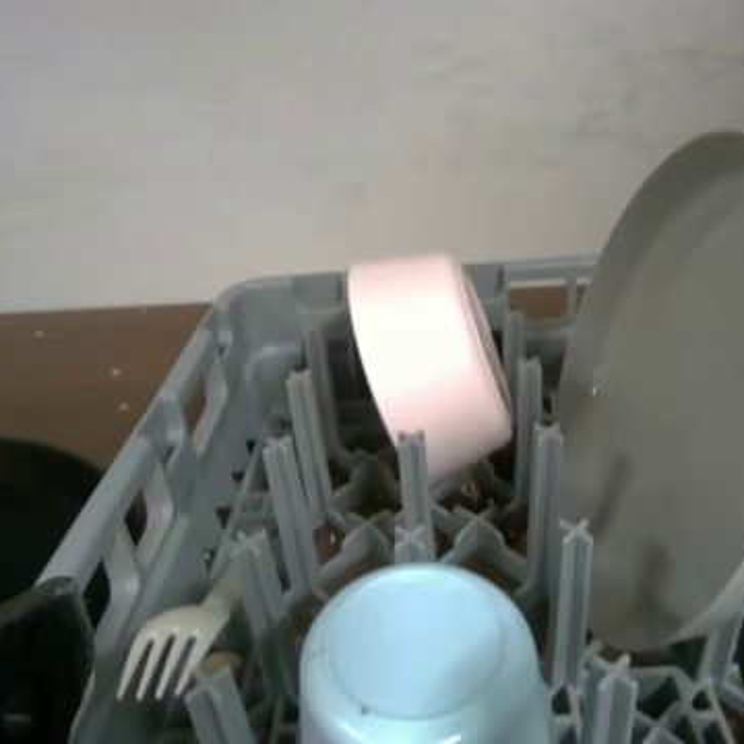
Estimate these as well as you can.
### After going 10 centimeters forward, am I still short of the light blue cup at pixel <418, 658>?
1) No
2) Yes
1

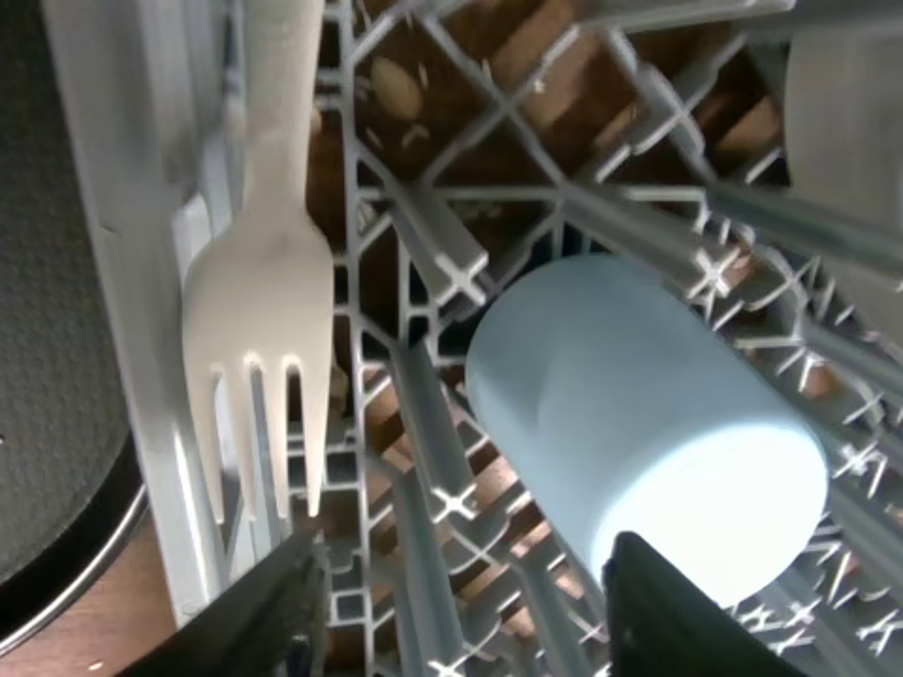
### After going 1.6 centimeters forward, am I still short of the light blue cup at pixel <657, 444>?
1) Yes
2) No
1

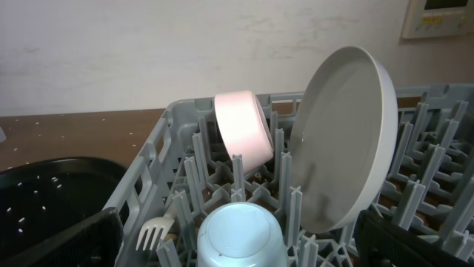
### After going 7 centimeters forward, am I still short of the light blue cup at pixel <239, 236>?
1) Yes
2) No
2

